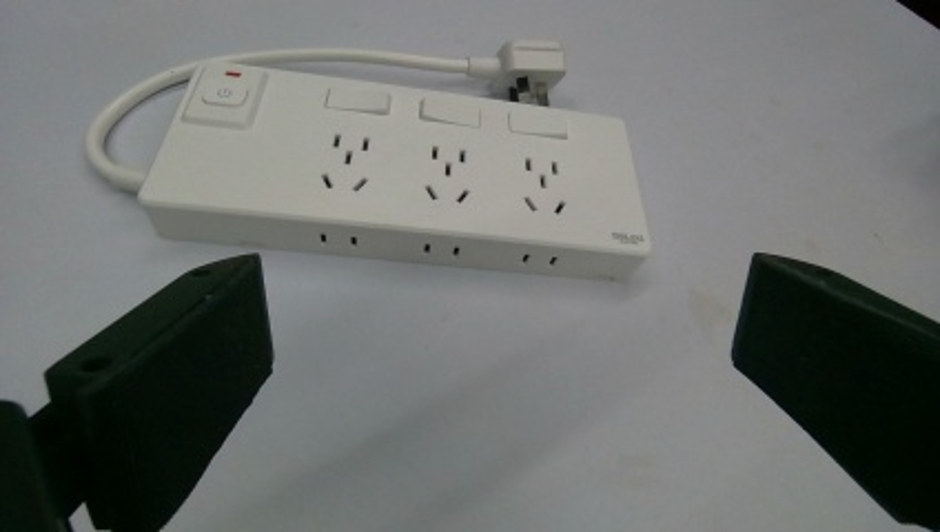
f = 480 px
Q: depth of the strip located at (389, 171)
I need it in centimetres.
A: 21.1 centimetres
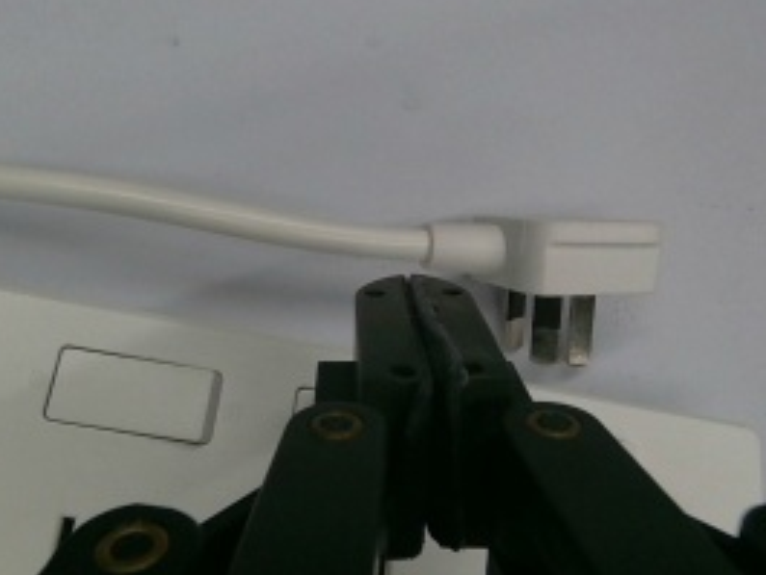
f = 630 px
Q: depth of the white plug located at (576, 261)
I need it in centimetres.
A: 13.3 centimetres
